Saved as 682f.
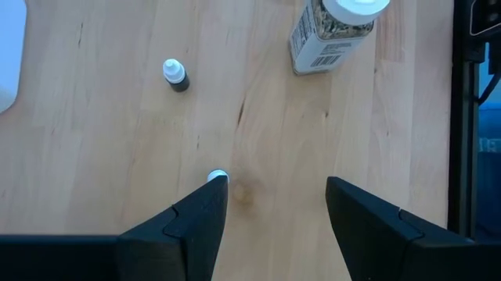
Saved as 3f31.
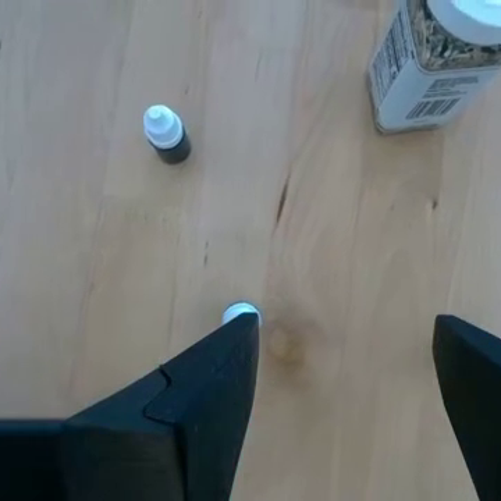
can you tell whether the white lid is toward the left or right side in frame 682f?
left
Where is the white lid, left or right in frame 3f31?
left
